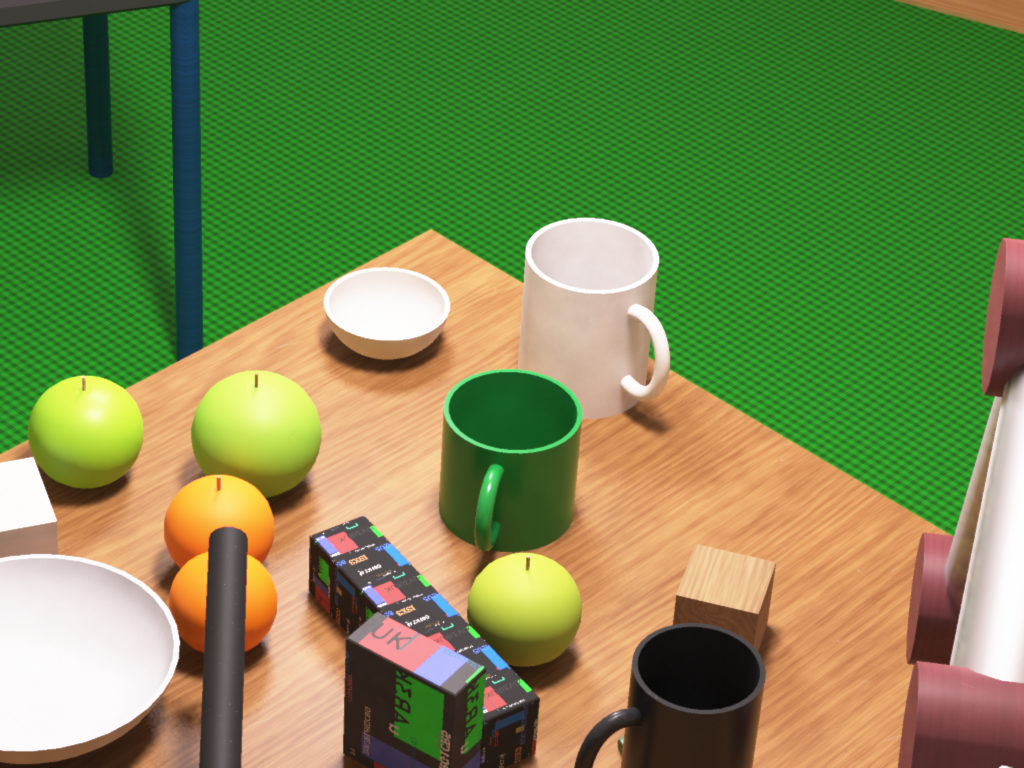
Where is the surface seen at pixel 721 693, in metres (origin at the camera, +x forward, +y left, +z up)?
(1.581, -0.116, -0.172)

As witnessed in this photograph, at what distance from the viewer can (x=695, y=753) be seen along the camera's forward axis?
152.1 centimetres

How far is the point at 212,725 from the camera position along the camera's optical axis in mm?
1497

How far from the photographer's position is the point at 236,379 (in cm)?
178.3

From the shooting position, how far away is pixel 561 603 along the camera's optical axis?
166.2cm

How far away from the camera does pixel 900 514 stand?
1829mm

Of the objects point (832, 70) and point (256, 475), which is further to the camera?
point (832, 70)

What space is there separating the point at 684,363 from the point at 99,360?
61.0cm

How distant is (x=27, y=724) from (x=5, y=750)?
0.233 feet

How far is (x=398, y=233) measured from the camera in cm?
316.5

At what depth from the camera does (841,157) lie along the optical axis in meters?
3.34

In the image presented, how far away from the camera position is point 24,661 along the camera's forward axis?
5.472ft

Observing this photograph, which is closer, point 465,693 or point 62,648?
point 465,693

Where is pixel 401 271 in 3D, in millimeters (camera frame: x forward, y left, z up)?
(1961, 76, 77)

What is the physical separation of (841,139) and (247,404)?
5.682ft

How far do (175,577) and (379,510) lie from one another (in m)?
0.17

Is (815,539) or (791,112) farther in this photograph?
(791,112)
